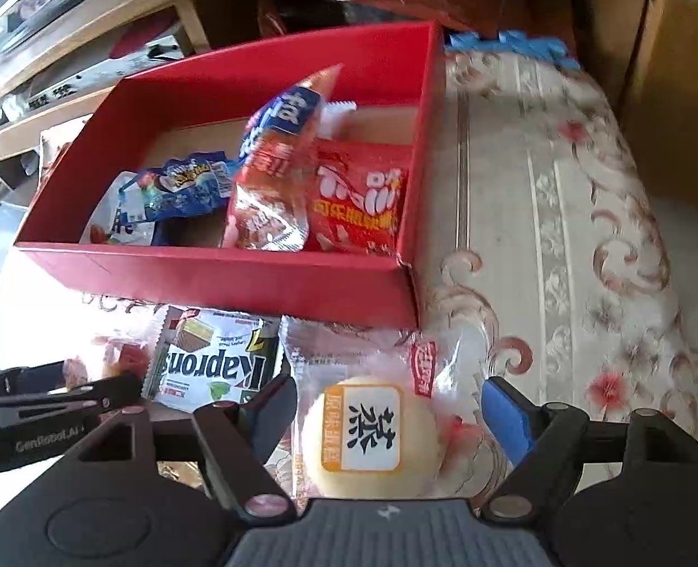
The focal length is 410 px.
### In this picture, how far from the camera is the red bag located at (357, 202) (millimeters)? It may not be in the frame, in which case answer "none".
approx. 229 mm

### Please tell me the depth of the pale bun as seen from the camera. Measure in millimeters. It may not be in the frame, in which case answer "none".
approx. 152 mm

